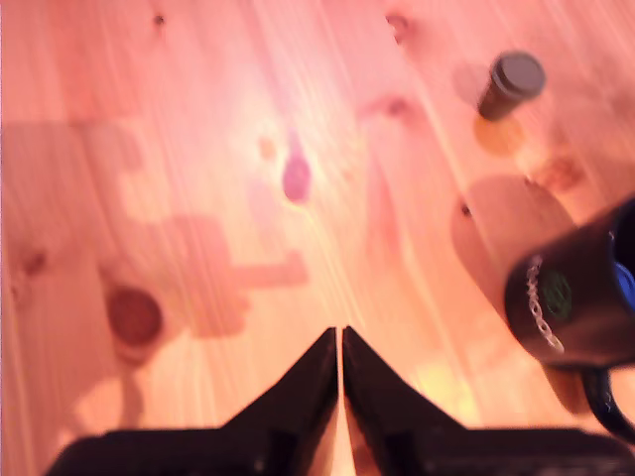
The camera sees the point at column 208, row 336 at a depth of 26.2 cm.
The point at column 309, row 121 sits 31.2 cm from the camera.
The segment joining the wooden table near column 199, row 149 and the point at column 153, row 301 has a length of 10.4 cm.
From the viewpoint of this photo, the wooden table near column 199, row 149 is 29.7 cm away.
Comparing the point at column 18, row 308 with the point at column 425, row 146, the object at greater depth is the point at column 425, row 146.
